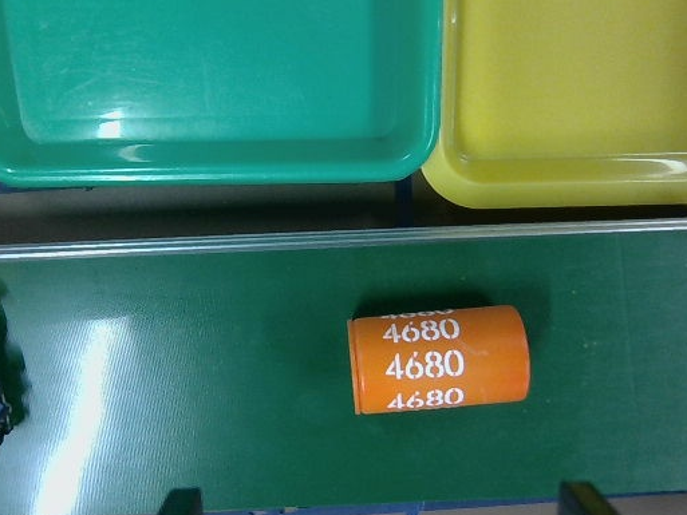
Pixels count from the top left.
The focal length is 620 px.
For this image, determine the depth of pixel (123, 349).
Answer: around 31.3 centimeters
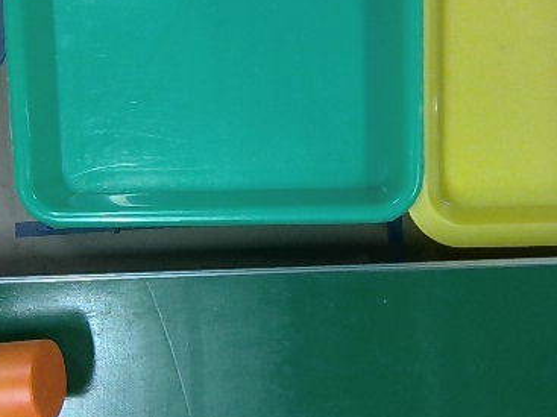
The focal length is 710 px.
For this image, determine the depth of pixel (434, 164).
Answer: around 44.4 centimeters
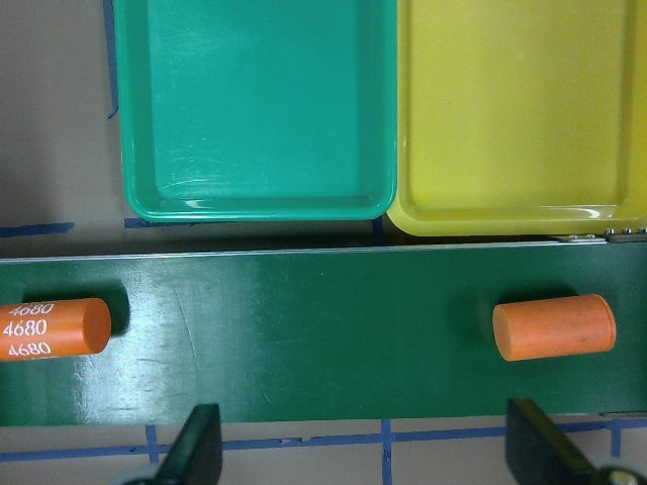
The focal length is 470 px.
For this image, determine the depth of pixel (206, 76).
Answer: around 44.6 centimeters
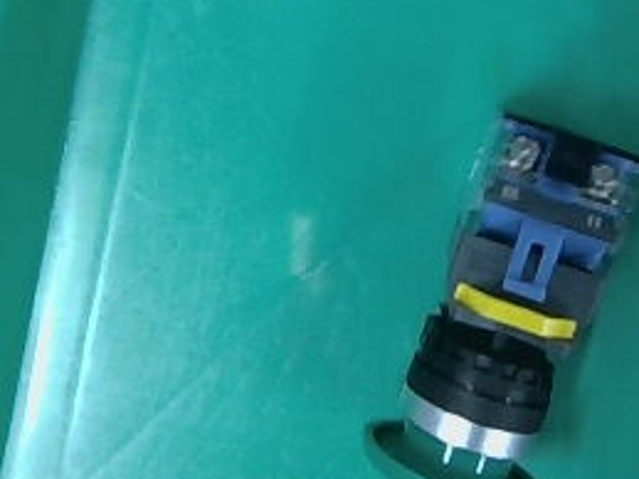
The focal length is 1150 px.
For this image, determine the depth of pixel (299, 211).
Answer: around 25.8 centimeters
